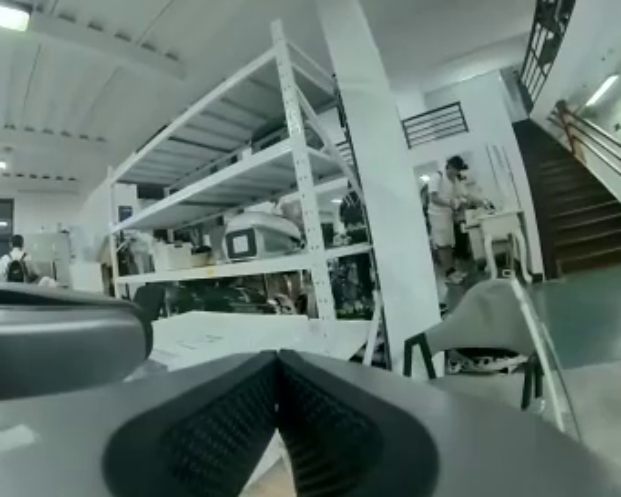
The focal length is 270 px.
Depth to pixel (490, 323), please.
101.5 cm

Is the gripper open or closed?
Closed, tips together

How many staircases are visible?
There is one staircase.

Depth of the spot seen at (492, 321) from the viewer?
101.1 cm

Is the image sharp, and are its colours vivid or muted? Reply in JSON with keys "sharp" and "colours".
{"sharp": false, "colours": "muted"}

At what distance from the camera does pixel (277, 26) appear?
89.7 cm

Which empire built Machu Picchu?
The Inca Empire

